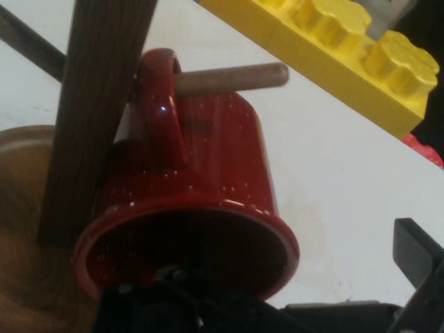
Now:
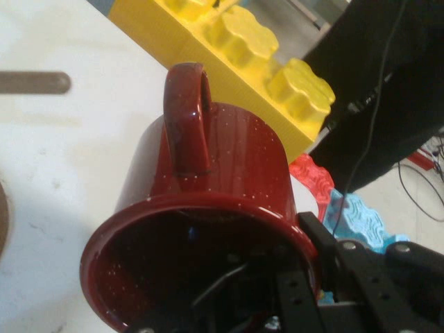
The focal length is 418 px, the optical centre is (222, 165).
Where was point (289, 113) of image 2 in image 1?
[391, 89]
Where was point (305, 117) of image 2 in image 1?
[410, 92]
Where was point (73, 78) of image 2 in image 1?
hidden
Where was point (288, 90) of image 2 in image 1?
[390, 65]
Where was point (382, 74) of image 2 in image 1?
out of view
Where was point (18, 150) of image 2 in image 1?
hidden
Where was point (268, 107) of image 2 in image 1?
[368, 86]
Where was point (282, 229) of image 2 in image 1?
moved
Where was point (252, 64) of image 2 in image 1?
[346, 42]
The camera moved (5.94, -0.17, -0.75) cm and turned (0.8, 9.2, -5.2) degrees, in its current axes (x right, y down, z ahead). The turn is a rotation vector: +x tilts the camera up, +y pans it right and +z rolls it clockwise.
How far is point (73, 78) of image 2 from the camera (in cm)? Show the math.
Same point in image 1: hidden, so can't triangulate
Estimated depth: about 40.6 cm
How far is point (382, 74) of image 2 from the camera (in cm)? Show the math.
Same point in image 1: out of view, so can't triangulate
Estimated depth: about 85.1 cm
